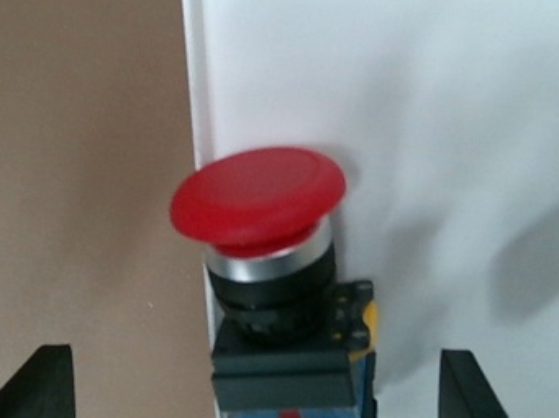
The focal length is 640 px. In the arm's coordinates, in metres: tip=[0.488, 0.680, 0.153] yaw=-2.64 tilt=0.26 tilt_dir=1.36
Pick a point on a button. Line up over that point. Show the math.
Button: at (268, 295)
Where the gripper would land: (262, 366)
Offset right in the image ≈ 0.005 m
Offset up in the image ≈ 0.026 m
Image right, in the arm's axes = (cos(yaw), sin(yaw)) = (cos(-2.64), sin(-2.64)) = (-0.877, -0.481)
Image up, in the arm's axes = (-sin(yaw), cos(yaw)) = (0.481, -0.877)
Move = offset right · image right + offset up · image up = 0.005 · (-0.877, -0.481) + 0.026 · (0.481, -0.877) = (0.008, -0.025) m
New position = tip + move = (0.488, 0.680) + (0.008, -0.025) = (0.496, 0.655) m
Length of the move = √(0.008² + (-0.025)²) = 0.026 m
Lined up before the move (within 0.02 m)? 0.026 ≥ 0.02, so no
